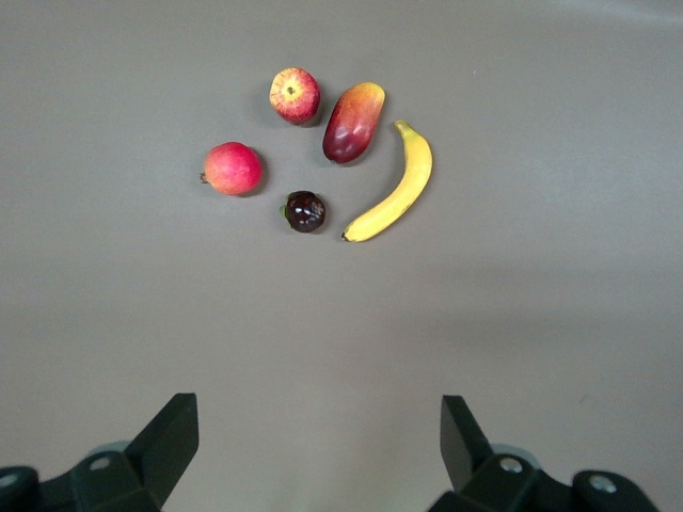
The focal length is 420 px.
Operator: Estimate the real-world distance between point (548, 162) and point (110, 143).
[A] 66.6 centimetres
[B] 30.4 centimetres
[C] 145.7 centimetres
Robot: [A]
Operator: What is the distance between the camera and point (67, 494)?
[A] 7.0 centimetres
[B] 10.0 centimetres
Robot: [B]
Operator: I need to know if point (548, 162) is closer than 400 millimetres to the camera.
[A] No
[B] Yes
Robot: [A]
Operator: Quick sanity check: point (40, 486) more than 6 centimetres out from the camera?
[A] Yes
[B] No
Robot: [A]
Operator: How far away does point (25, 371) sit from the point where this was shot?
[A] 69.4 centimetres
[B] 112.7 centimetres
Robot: [A]
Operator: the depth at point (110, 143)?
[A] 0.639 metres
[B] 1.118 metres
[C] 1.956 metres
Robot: [A]
